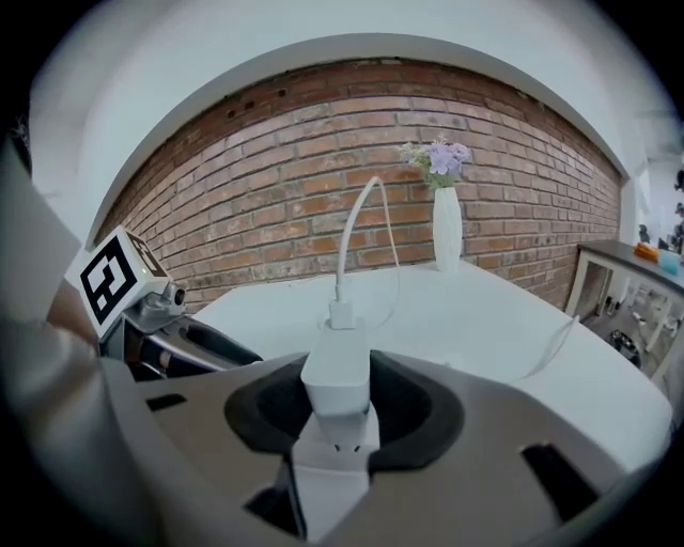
[request] How far off is the surface at x=258, y=207 from whoever took this picture, in centimetres? Leave out the unit.
[reply] 46.5
[request] If I'm looking through this camera, how far away is the charger, in centimetres? Leave out the unit. It may not be in the frame, in which case answer "unknown".
[reply] 7.4
